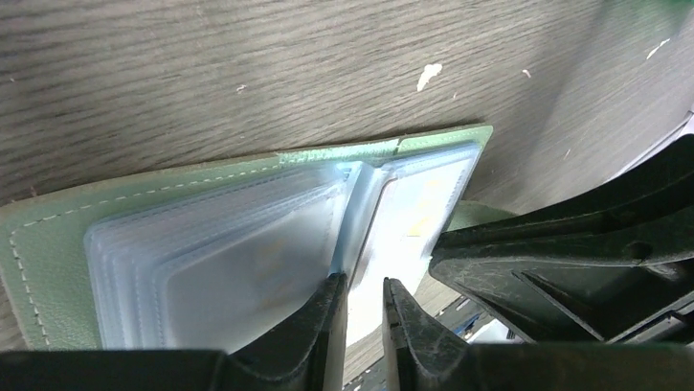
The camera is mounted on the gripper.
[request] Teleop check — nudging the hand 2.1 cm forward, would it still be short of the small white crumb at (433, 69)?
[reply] yes
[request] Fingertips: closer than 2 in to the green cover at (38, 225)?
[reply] no
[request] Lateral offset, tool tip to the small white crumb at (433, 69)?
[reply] About 22 mm to the right.
